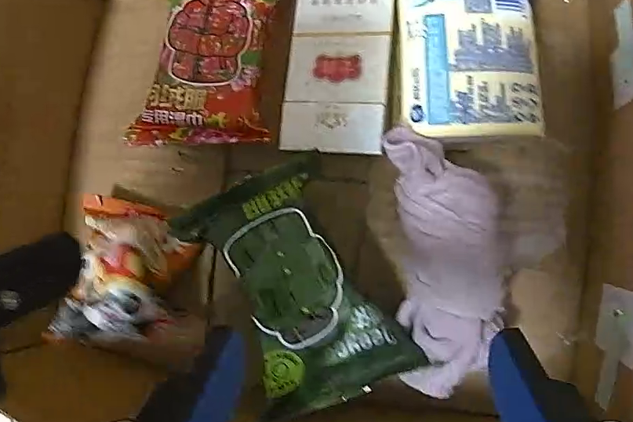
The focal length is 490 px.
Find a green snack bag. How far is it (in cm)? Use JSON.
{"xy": [326, 343], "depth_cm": 21.2}
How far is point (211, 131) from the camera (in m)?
0.251
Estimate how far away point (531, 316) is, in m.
0.240
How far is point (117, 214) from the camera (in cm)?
25.1
